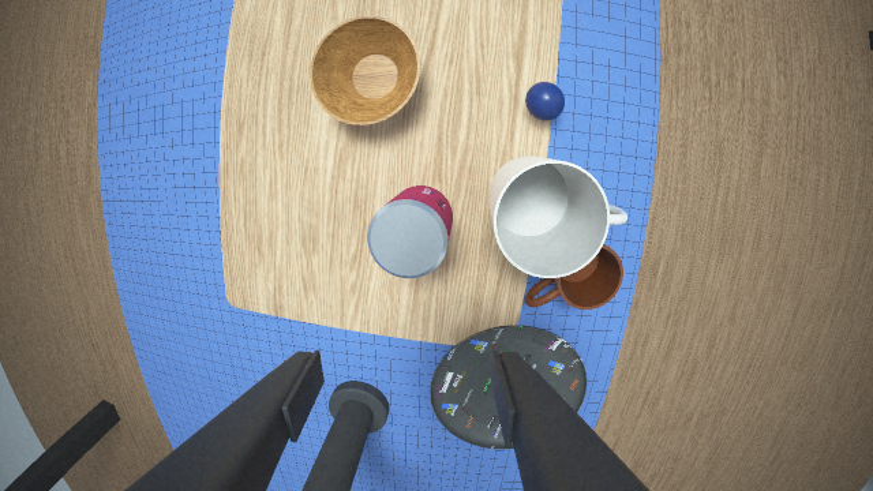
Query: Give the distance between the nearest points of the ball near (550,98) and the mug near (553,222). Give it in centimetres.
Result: 4
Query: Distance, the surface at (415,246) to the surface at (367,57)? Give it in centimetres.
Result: 23
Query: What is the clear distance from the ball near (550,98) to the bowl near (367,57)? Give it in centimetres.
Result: 11
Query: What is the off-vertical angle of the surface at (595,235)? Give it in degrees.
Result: 1
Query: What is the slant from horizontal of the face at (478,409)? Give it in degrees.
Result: 0
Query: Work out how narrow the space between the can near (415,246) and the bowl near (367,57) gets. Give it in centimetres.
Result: 8
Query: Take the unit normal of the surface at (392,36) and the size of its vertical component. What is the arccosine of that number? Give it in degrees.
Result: 61
